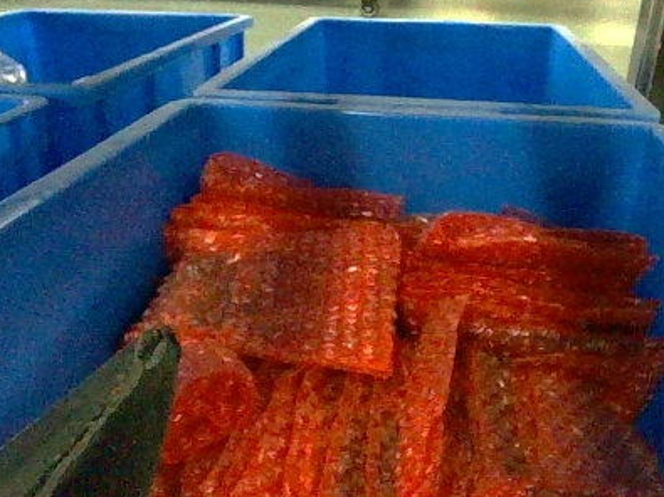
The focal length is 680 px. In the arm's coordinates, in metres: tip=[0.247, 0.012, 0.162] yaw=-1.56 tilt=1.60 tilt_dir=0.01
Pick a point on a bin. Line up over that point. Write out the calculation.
Bin: pixel (37, 272)
Going straight down, the gripper lands: below the image
Gap right in the image ≈ -0.163 m
Gap up in the image ≈ 0.169 m
Image right, in the arm's axes = (cos(yaw), sin(yaw)) = (cos(-1.56), sin(-1.56)) = (0.011, -1.000)
Image up, in the arm's axes = (-sin(yaw), cos(yaw)) = (1.000, 0.011)
Move = gap right × image right + gap up × image up = -0.163 × (0.011, -1.000) + 0.169 × (1.000, 0.011) = (0.167, 0.165) m
New position = tip + move = (0.247, 0.012) + (0.167, 0.165) = (0.414, 0.177) m
Distance to move = √(0.167² + 0.165²) = 0.235 m
Lined up before the move (within 0.02 m)? 0.235 ≥ 0.02, so no
